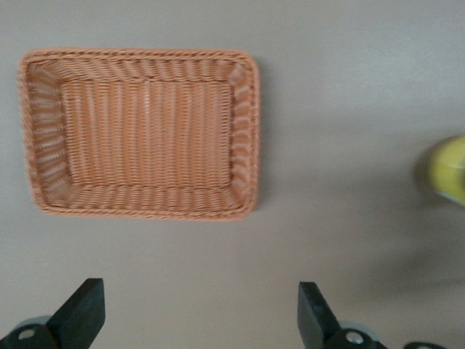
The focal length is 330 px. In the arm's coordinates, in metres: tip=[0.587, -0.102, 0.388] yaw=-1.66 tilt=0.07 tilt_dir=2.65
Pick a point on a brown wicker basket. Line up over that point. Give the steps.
Brown wicker basket: at (140, 133)
Going straight down, the gripper lands at: (222, 176)
Gap right in the picture ~ -0.133 m
Gap up in the picture ~ 0.074 m
Picture right, in the arm's axes = (cos(yaw), sin(yaw)) = (cos(-1.66), sin(-1.66)) = (-0.089, -0.996)
Picture up, in the arm's axes = (-sin(yaw), cos(yaw)) = (0.996, -0.089)
Move = gap right * picture right + gap up * picture up = -0.133 * (-0.089, -0.996) + 0.074 * (0.996, -0.089) = (0.086, 0.126) m
Target = tip + move = (0.587, -0.102) + (0.086, 0.126) = (0.673, 0.024) m
Length of the move = sqrt(0.086**2 + 0.126**2) = 0.153 m
Lined up before moving (within 0.02 m)? 0.153 >= 0.02, so no
